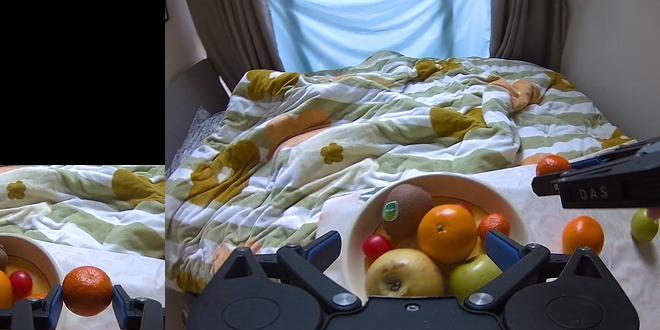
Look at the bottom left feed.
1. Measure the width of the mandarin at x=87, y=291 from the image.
1.2 in.
